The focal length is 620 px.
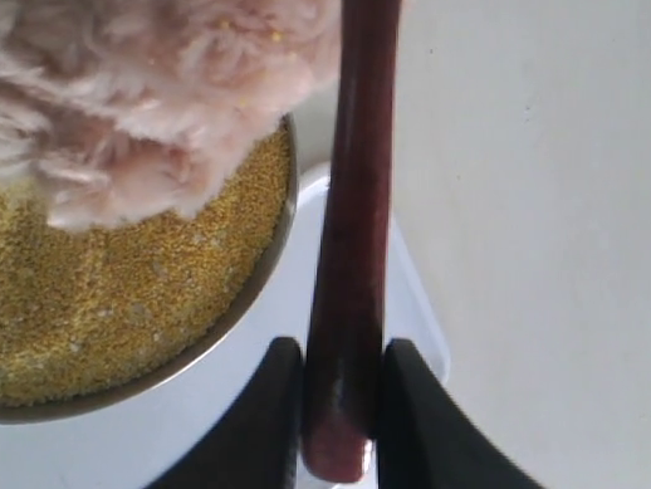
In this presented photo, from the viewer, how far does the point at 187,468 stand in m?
0.077

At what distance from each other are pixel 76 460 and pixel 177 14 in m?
0.254

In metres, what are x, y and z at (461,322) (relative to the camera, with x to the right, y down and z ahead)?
(0.090, 0.051, 0.409)

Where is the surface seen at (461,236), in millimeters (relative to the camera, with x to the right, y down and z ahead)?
(84, -5, 380)

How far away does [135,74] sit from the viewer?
0.115m

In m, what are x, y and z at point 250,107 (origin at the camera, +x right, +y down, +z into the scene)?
(-0.015, -0.028, 0.128)

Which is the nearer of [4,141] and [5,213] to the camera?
[4,141]

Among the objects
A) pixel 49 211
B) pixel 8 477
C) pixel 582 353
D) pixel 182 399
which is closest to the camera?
pixel 49 211

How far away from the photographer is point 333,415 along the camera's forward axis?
0.346ft

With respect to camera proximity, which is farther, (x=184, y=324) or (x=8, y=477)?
(x=8, y=477)

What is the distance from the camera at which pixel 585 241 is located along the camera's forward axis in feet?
1.469

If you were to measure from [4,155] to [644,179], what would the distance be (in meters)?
0.450

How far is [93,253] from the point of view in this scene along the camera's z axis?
21.3 cm

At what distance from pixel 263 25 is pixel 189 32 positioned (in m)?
0.013

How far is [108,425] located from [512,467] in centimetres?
26.4

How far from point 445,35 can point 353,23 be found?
23.1 cm

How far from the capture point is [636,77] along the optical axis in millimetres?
413

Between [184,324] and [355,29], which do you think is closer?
[355,29]

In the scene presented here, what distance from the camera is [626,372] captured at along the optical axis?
21.62 inches

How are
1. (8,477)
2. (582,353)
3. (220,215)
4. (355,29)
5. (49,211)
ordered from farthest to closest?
(582,353) → (8,477) → (220,215) → (49,211) → (355,29)

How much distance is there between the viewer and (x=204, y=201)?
0.154m

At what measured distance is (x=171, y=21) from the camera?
107 millimetres

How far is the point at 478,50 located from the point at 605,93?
121mm
